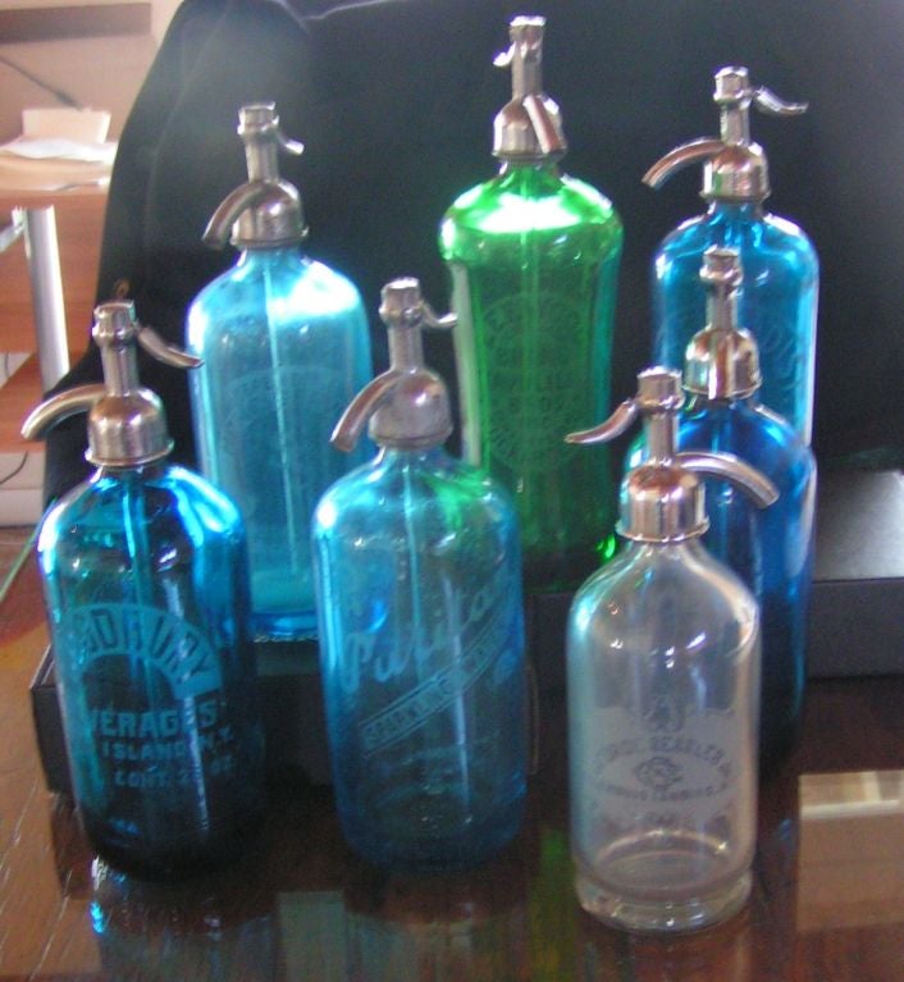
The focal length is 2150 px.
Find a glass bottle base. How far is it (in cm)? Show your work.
Location: (662, 908)
Edges: (580, 904), (743, 905)
Size in pixels = sqrt((743 - 580)^2 + (905 - 904)^2) = 163 px
Real size: about 8.1 cm
Distance from the camera = focal length * real size / size in pixels = 2150 * 8.1 / 163 = 106.8 cm
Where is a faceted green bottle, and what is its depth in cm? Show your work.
Location: (537, 325)
Edges: (517, 18), (556, 587)
Size in pixels = sqrt((556 - 517)^2 + (587 - 18)^2) = 570 px
Real size: about 32.3 cm
Distance from the camera = focal length * real size / size in pixels = 2150 * 32.3 / 570 = 121.8 cm
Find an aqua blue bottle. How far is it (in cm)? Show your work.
Location: (420, 627)
Edges: (400, 284), (435, 868)
Size in pixels = sqrt((435 - 400)^2 + (868 - 284)^2) = 585 px
Real size: about 30.1 cm
Distance from the camera = focal length * real size / size in pixels = 2150 * 30.1 / 585 = 110.6 cm
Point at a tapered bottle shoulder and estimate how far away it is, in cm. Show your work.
Location: (141, 515)
Edges: (41, 523), (236, 510)
Size in pixels = sqrt((236 - 41)^2 + (523 - 510)^2) = 195 px
Real size: about 9.9 cm
Distance from the camera = focal length * real size / size in pixels = 2150 * 9.9 / 195 = 109.2 cm
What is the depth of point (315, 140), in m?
1.531
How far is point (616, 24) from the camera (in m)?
1.519
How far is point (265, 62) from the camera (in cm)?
151.0
